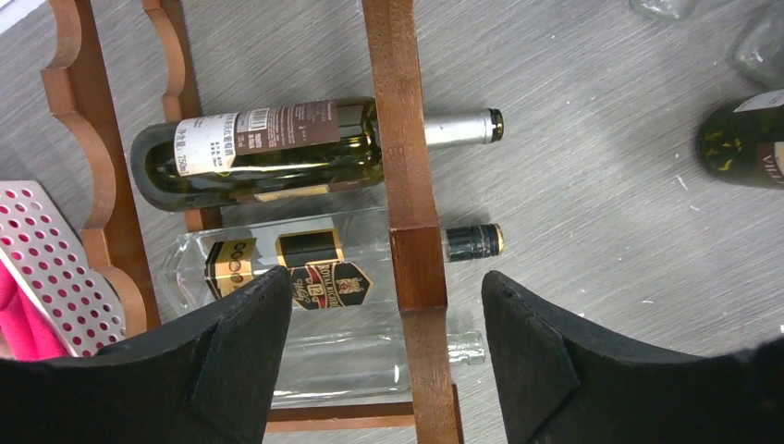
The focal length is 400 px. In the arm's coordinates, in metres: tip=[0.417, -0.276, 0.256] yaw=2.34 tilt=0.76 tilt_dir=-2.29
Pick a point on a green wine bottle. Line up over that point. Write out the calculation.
Green wine bottle: at (741, 131)
Spot straight below the gripper: (407, 214)
Offset right in the image ≈ 0.251 m
Offset up in the image ≈ 0.070 m
Image right, in the arm's axes = (cos(yaw), sin(yaw)) = (cos(2.34), sin(2.34)) = (-0.696, 0.718)
Image up, in the arm's axes = (-sin(yaw), cos(yaw)) = (-0.718, -0.696)
Move = offset right × image right + offset up × image up = 0.251 × (-0.696, 0.718) + 0.070 × (-0.718, -0.696) = (-0.225, 0.131) m
New position = tip + move = (0.417, -0.276) + (-0.225, 0.131) = (0.192, -0.145) m
Distance to move = √((-0.225)² + 0.131²) = 0.260 m
Lined up already (within 0.02 m)? 0.260 ≥ 0.02, so no
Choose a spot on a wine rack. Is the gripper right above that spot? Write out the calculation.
Wine rack: at (74, 73)
Spot straight below the gripper: (407, 214)
Offset right in the image ≈ -0.195 m
Offset up in the image ≈ 0.097 m
Image right, in the arm's axes = (cos(yaw), sin(yaw)) = (cos(2.34), sin(2.34)) = (-0.696, 0.718)
Image up, in the arm's axes = (-sin(yaw), cos(yaw)) = (-0.718, -0.696)
Move = offset right × image right + offset up × image up = -0.195 × (-0.696, 0.718) + 0.097 × (-0.718, -0.696) = (0.066, -0.208) m
New position = tip + move = (0.417, -0.276) + (0.066, -0.208) = (0.483, -0.484) m
Distance to move = √(0.066² + (-0.208)²) = 0.218 m
Lined up (within 0.02 m)? 0.218 ≥ 0.02, so no
